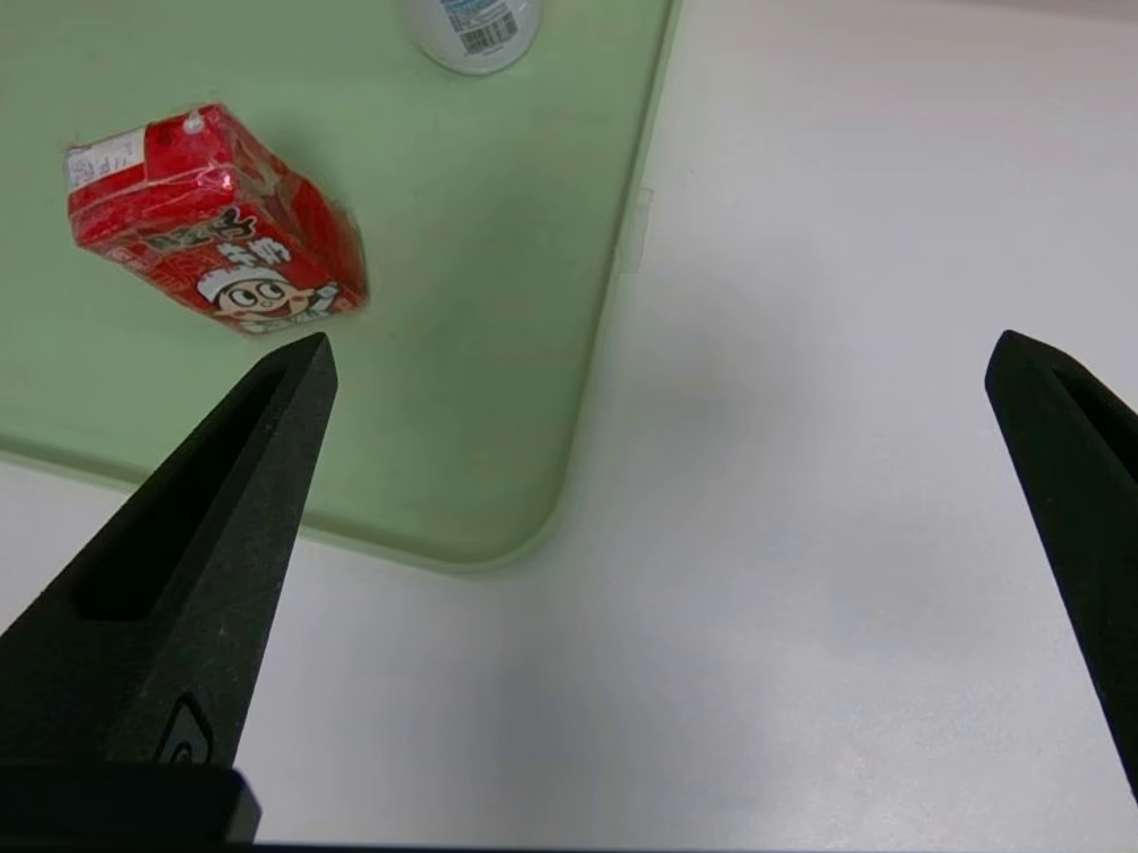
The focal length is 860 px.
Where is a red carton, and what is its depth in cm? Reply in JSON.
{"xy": [193, 208], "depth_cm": 22.1}
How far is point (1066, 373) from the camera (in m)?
0.103
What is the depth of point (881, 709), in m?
0.259
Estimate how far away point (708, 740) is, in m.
0.264
